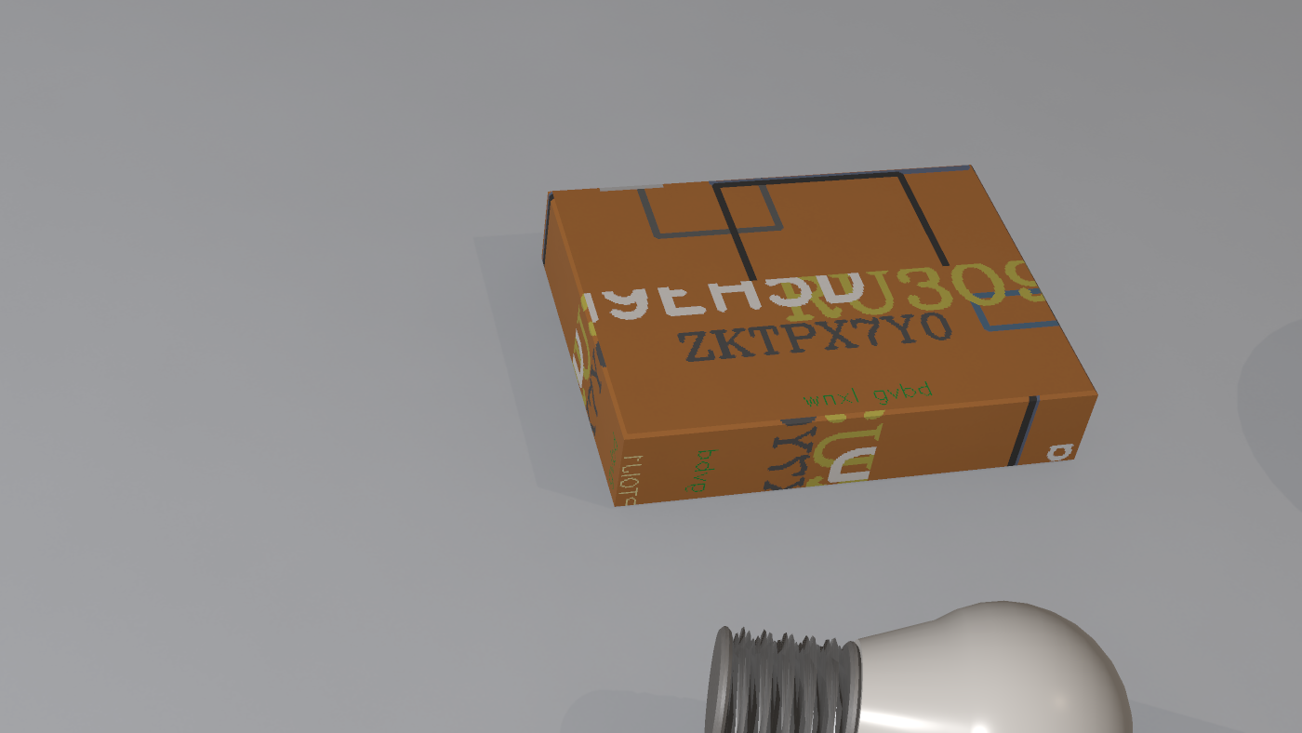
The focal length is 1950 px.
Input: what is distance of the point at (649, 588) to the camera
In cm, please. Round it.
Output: Around 41cm.
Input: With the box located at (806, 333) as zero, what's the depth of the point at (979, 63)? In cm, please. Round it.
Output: Around 13cm.
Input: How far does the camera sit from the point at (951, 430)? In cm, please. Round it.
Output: Around 44cm.
